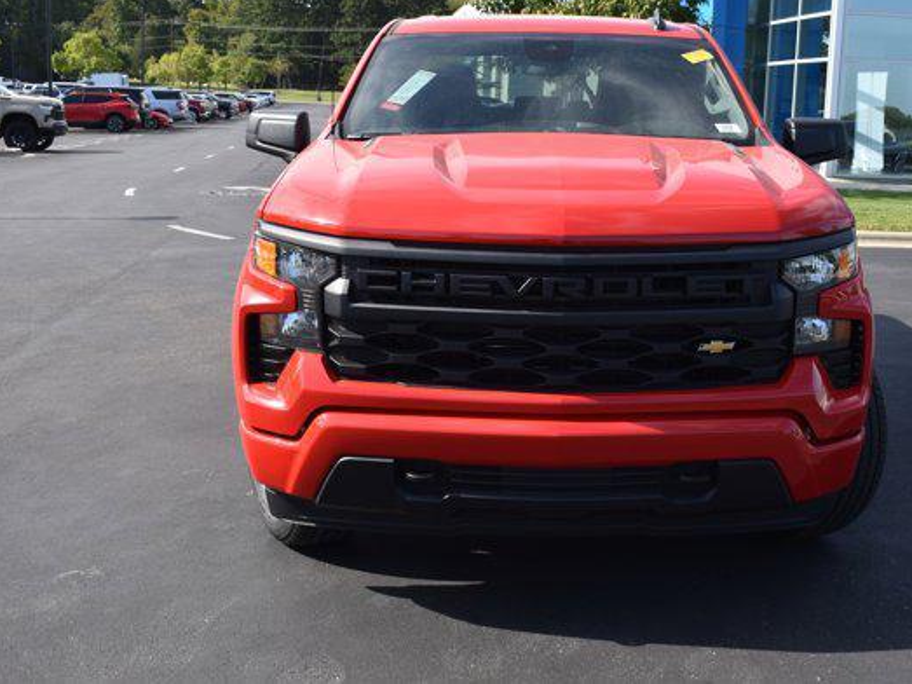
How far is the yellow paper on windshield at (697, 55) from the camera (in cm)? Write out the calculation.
Edge pixels: (684, 59), (710, 53)
Physical size ≈ 12.1 cm
Apparent size = √((710 - 684)² + (59 - 53)²) = 27 px
Focal length ≈ 1140 px
Distance from the camera = focal length · physical size / apparent size = 1140 · 12.1 / 27 = 510.9 cm
